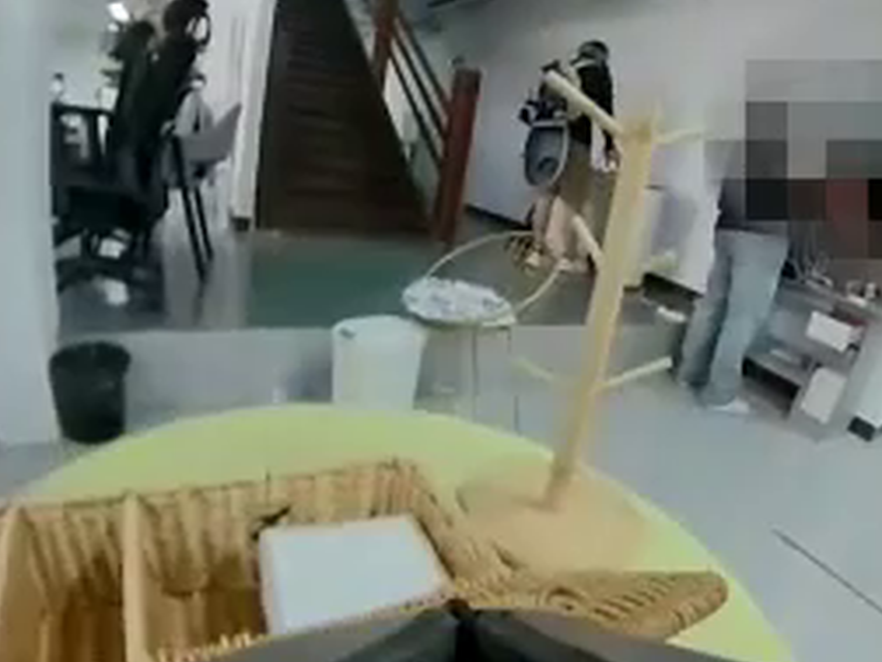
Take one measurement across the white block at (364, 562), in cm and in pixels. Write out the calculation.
Physical size ≈ 9.7 cm
Edge pixels: (261, 583), (433, 549)
Apparent size = sqrt((433 - 261)^2 + (583 - 549)^2) = 175 px
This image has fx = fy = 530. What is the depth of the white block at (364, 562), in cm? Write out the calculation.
Depth = focal length * physical size / apparent size = 530 * 9.7 / 175 = 29.4 cm
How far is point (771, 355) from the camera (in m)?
2.887
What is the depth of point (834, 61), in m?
2.501
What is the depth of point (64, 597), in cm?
25.3
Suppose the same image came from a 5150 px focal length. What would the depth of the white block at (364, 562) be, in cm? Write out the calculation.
Depth = focal length * physical size / apparent size = 5150 * 9.7 / 175 = 285.5 cm
